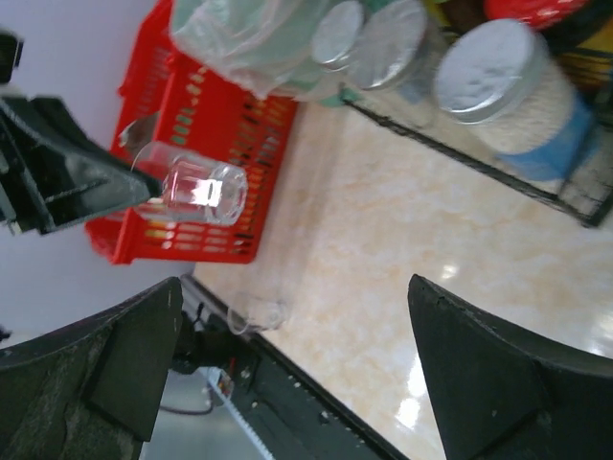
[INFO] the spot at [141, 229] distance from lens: 53.2 cm
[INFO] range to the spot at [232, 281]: 74.1 cm
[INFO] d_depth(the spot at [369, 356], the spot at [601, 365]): 38.8 cm
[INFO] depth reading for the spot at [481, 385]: 9.0 cm
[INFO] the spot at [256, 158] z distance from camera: 65.2 cm
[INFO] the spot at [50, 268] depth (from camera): 75.9 cm
